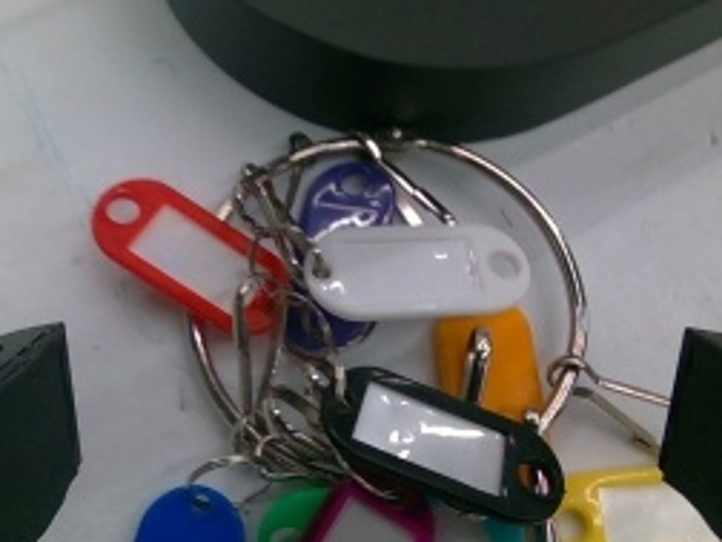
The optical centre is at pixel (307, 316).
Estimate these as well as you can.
camera frame is x right, y down, z forward. where is the white tag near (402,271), in centimetres?
(2.0, -0.9, 13.0)
